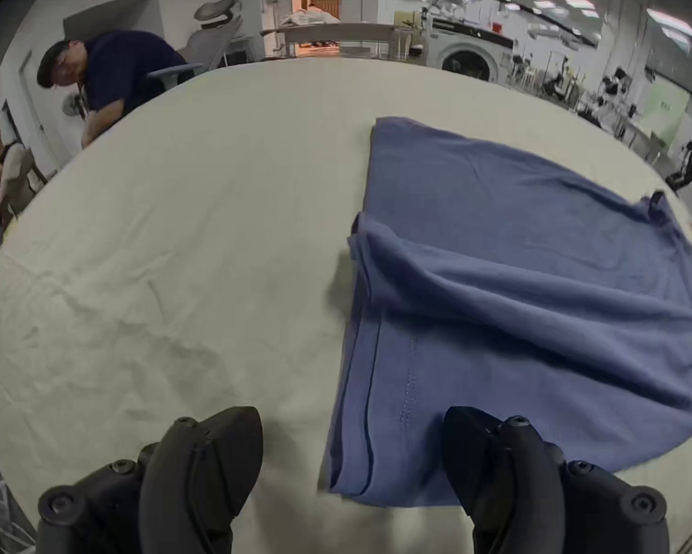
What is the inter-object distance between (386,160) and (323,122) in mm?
108

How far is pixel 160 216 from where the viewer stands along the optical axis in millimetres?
174

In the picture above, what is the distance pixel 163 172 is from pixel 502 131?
1.392 feet

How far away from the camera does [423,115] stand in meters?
0.287

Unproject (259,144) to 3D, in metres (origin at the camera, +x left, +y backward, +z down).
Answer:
(0.087, -0.230, -0.134)

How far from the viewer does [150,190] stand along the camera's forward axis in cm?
19.7

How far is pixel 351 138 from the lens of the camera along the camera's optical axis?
232mm

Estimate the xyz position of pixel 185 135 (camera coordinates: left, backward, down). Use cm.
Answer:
(21.6, -27.3, -19.4)

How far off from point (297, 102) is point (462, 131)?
224 mm

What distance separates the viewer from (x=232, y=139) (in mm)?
244

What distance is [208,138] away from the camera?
0.254 metres

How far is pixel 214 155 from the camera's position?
0.224 m

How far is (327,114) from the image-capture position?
27.4 cm

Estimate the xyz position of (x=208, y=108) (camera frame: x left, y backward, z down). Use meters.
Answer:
(0.230, -0.338, -0.287)

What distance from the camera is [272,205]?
173 millimetres
